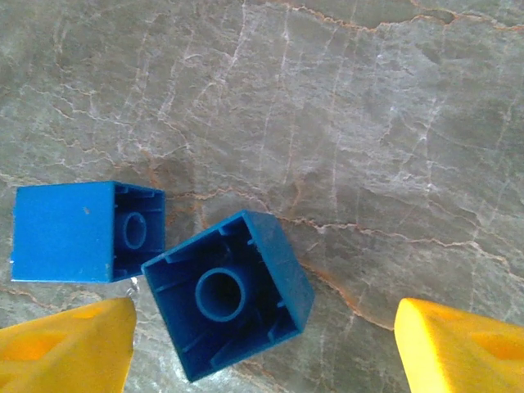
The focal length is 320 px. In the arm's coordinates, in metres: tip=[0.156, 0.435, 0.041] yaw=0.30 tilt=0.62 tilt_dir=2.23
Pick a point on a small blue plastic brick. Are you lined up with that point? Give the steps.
Small blue plastic brick: pixel (211, 299)
Going straight down, the gripper lands at: (266, 314)
Offset right in the picture ≈ -0.014 m
Offset up in the picture ≈ 0.005 m
Picture right, in the arm's axes = (cos(yaw), sin(yaw)) = (cos(0.30), sin(0.30)) = (0.955, 0.296)
Picture up, in the arm's axes = (-sin(yaw), cos(yaw)) = (-0.296, 0.955)
Move = offset right × picture right + offset up × picture up = -0.014 × (0.955, 0.296) + 0.005 × (-0.296, 0.955) = (-0.015, 0.001) m
New position = tip + move = (0.156, 0.435) + (-0.015, 0.001) = (0.141, 0.436) m
Length of the move = √((-0.015)² + 0.001²) = 0.015 m
Lined up (within 0.02 m)? 0.015 < 0.02, so yes
